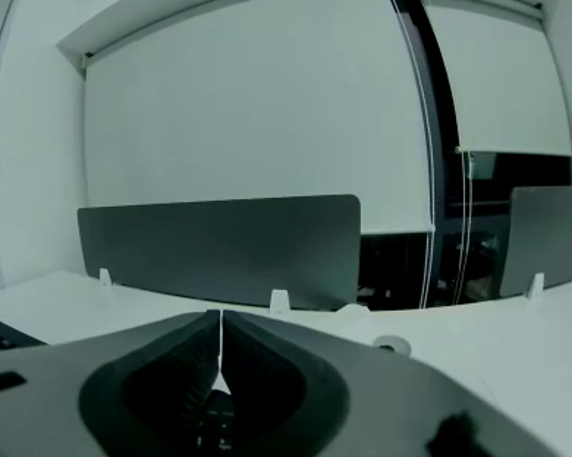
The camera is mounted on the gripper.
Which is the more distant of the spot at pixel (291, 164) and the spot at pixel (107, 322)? The spot at pixel (291, 164) is further away.
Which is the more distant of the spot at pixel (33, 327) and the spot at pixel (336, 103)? The spot at pixel (336, 103) is further away.
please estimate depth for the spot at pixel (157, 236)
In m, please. That's 0.487 m.
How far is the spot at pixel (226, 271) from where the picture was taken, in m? The camera is 0.489 m from the spot at pixel (226, 271).
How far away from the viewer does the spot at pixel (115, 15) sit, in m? About 0.452 m.
